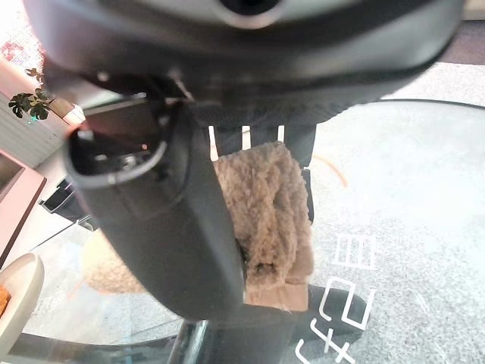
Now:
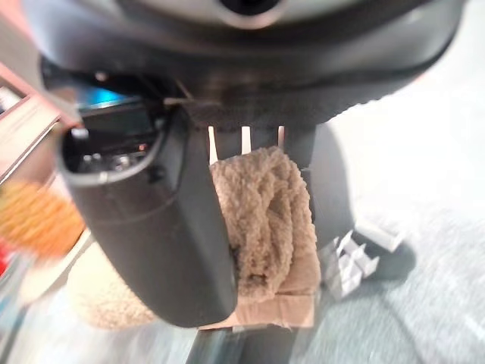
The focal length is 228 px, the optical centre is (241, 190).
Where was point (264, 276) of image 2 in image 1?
moved
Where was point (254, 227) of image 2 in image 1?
moved
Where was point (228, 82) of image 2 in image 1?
on the gripper
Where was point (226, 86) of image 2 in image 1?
on the gripper
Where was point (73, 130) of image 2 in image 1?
on the gripper
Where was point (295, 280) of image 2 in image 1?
moved
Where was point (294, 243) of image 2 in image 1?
moved
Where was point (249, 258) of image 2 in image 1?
moved
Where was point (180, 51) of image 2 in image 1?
on the gripper
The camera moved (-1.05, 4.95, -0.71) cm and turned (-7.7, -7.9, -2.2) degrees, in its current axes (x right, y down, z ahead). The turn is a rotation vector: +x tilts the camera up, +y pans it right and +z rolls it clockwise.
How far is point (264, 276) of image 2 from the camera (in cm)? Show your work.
In image 1: it moved, so can't triangulate
Depth ~ 7.8 cm
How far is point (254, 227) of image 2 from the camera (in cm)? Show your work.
In image 1: it moved, so can't triangulate
Depth ~ 7.8 cm
